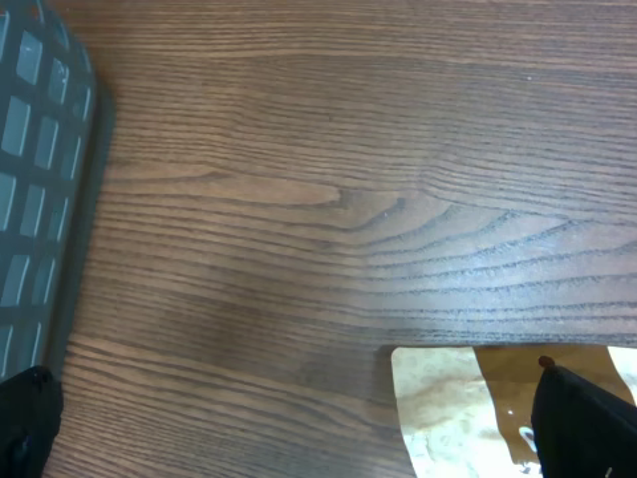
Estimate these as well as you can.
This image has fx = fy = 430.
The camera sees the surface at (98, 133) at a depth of 11.1 inches.
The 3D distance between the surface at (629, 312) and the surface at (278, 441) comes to 8.3 inches.
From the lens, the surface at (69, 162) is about 9.4 inches away.
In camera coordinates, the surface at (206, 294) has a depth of 10.7 inches.
